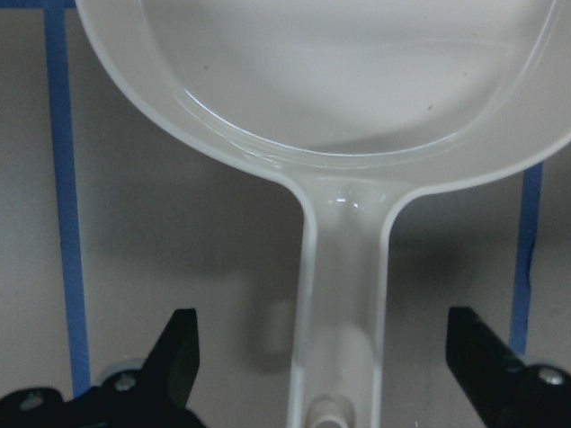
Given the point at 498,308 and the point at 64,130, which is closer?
the point at 64,130

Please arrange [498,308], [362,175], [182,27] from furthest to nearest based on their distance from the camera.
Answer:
[498,308] → [182,27] → [362,175]

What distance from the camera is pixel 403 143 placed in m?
0.214

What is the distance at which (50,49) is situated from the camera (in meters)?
0.202

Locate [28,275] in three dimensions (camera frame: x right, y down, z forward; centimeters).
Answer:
(-13.3, 3.2, 21.8)

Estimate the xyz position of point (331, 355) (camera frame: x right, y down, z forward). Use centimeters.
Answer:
(1.7, 5.2, 15.4)

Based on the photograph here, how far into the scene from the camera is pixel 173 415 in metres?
0.091

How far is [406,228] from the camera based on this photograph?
0.224 m

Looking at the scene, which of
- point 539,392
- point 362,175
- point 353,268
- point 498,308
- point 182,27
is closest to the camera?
point 539,392

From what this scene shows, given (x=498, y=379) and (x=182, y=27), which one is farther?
(x=182, y=27)

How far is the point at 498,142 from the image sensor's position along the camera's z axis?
190 millimetres

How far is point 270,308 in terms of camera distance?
0.227 m

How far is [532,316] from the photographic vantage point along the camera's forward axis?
23.5cm

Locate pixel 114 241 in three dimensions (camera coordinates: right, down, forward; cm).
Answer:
(-8.8, 1.4, 21.7)

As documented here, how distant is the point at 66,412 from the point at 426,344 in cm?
19.5

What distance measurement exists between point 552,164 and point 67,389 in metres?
0.288

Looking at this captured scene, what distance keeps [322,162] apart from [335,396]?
108 mm

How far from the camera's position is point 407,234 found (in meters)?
0.224

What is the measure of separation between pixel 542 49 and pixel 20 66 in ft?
0.835

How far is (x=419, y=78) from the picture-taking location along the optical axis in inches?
8.24

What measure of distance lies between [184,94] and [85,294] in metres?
0.115

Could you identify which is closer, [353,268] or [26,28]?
[353,268]

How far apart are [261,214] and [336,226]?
6.8 centimetres
